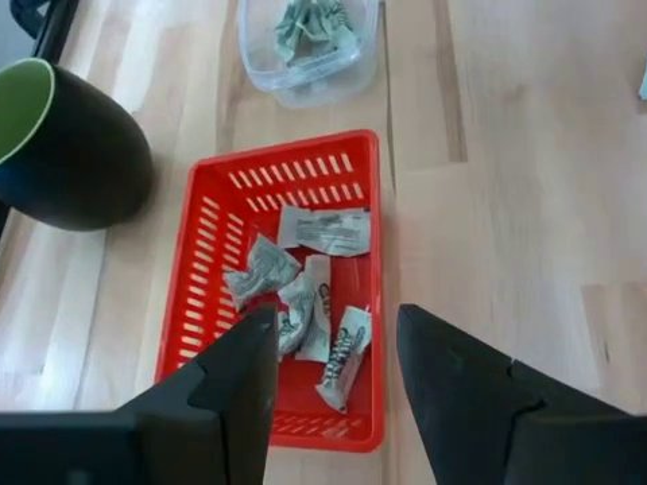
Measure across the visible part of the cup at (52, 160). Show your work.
Real size ≈ 9.7 cm
Edge pixels: (20, 211), (98, 89)
Size in the image = √((98 - 20)² + (211 - 89)²) = 145 px
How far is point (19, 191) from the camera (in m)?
0.270
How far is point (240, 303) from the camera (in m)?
0.259
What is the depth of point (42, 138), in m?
0.255
